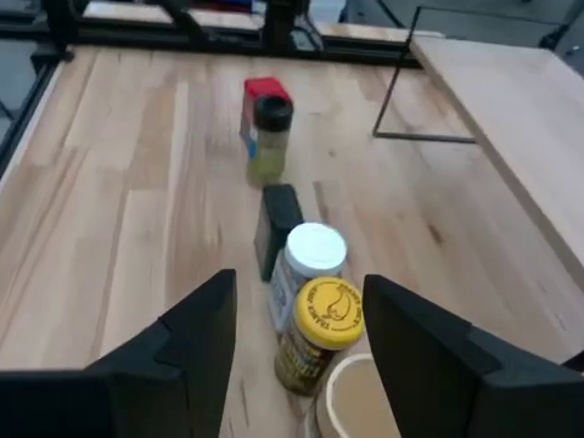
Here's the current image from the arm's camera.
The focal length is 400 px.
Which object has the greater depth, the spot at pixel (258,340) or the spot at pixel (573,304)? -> the spot at pixel (573,304)
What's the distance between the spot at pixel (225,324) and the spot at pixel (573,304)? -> 49.3 cm
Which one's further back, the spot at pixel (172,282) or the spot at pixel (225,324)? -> the spot at pixel (172,282)
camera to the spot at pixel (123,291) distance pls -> 36.1 cm
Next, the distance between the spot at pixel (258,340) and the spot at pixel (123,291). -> 13.5 cm
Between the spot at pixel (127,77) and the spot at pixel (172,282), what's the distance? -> 39.2 cm
